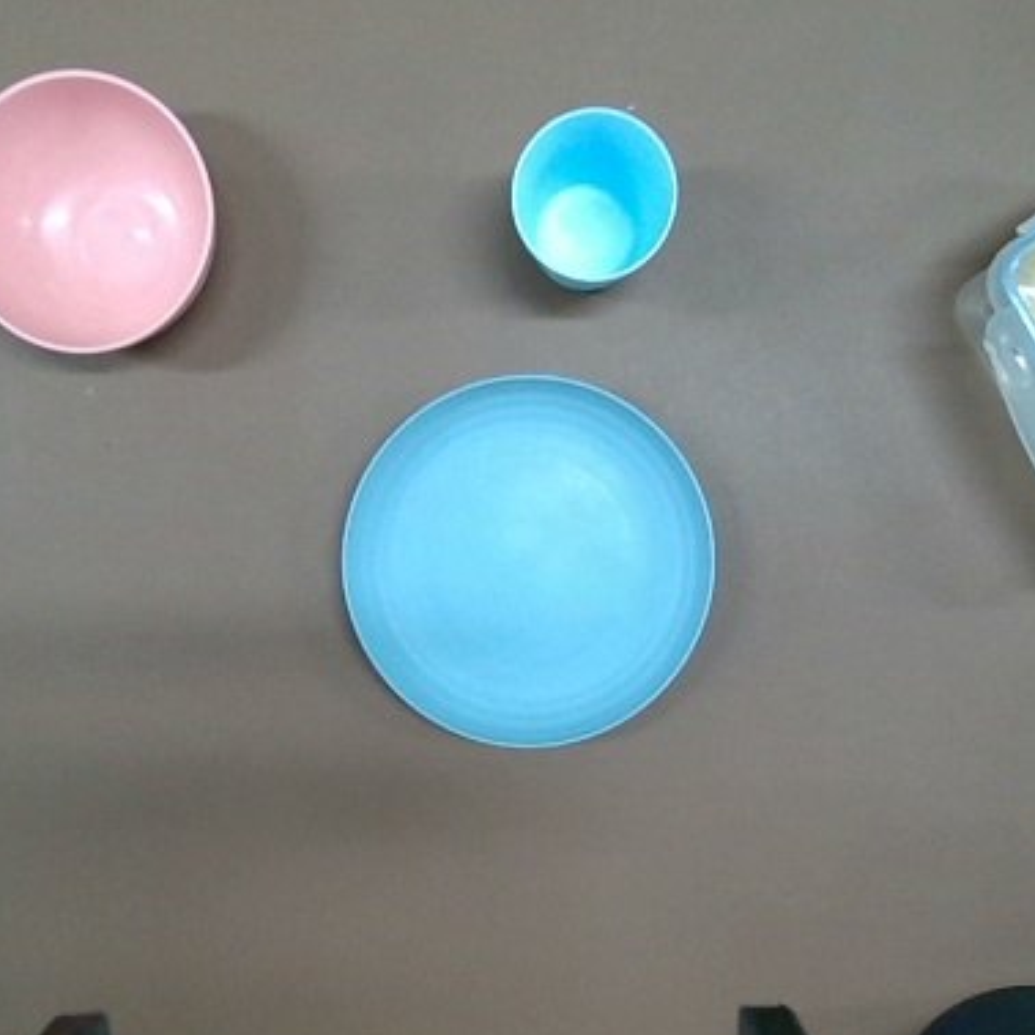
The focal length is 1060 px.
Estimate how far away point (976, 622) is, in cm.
58.3
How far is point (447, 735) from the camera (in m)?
0.602
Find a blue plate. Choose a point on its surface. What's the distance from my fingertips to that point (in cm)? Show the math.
Where the fingertips would meet: pixel (430, 1022), depth ≈ 16.4 cm
Blue plate: pixel (529, 559), depth ≈ 58.9 cm
Ahead = object depth - fingertip depth = 58.9 - 16.4 = 42.5 cm
Right of the fingertips ≈ 2.7 cm
Down from the fingertips ≈ -10.2 cm
Total distance = √(ahead² + right² + down²) = √(42.5² + 2.7² + (-10.2)²) = 43.8 cm
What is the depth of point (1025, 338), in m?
0.478
